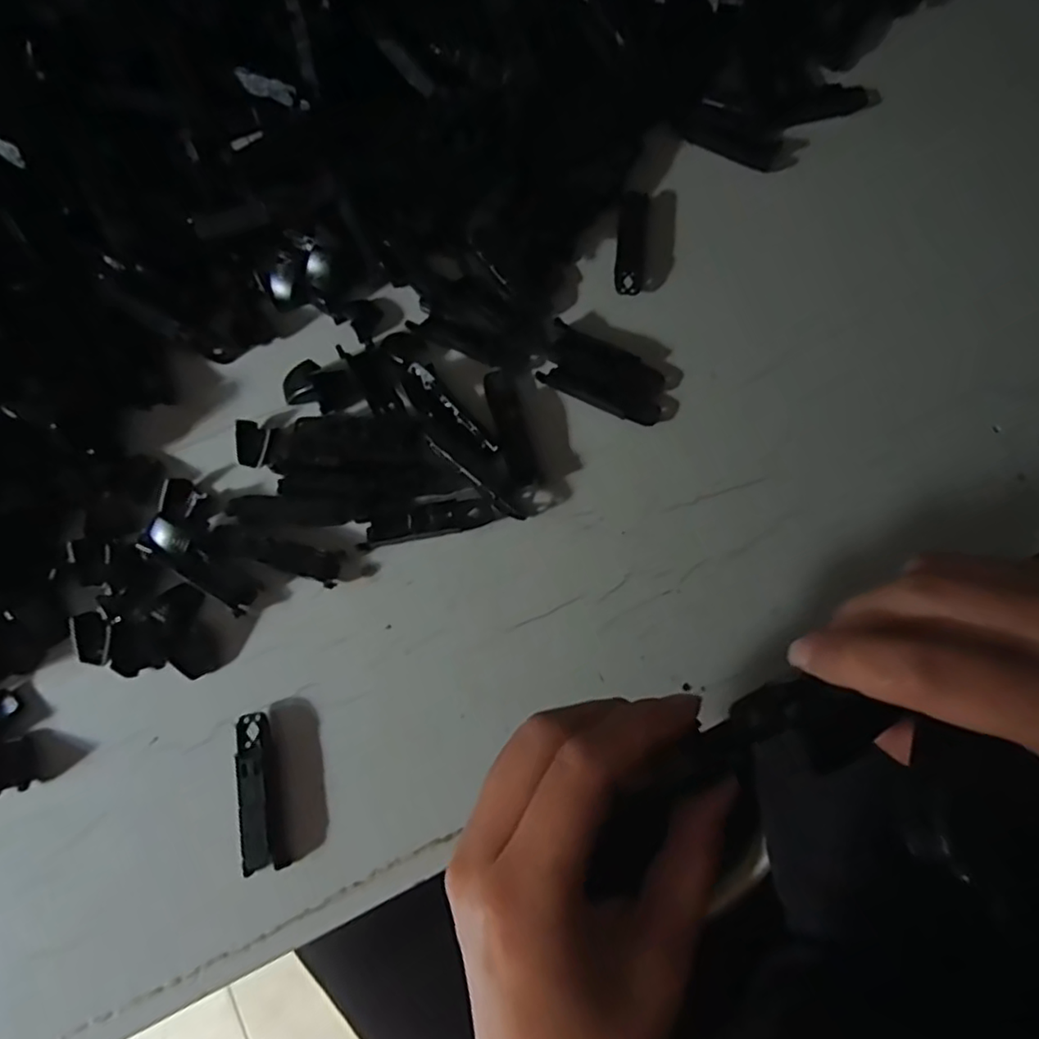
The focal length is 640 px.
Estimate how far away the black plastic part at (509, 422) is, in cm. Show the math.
Endpoints: (495, 370), (527, 487)
Actual span ≈ 6.2 cm
Span in the image = √((527 - 495)² + (487 - 370)²) = 121 px
Depth = focal length × actual span / span in the image = 640 × 6.2 / 121 = 32.8 cm
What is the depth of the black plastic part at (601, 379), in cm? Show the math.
Endpoints: (547, 350), (662, 405)
Actual span ≈ 6.6 cm
Span in the image = √((662 - 547)² + (405 - 350)²) = 127 px
Depth = focal length × actual span / span in the image = 640 × 6.6 / 127 = 33.3 cm
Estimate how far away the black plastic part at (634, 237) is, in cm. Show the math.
Endpoints: (635, 191), (628, 296)
Actual span ≈ 5.8 cm
Span in the image = √((635 - 628)² + (296 - 191)²) = 105 px
Depth = focal length × actual span / span in the image = 640 × 5.8 / 105 = 35.4 cm
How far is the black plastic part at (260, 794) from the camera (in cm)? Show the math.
Endpoints: (246, 714), (266, 868)
Actual span ≈ 6.7 cm
Span in the image = √((266 - 246)² + (868 - 714)²) = 155 px
Depth = focal length × actual span / span in the image = 640 × 6.7 / 155 = 27.7 cm
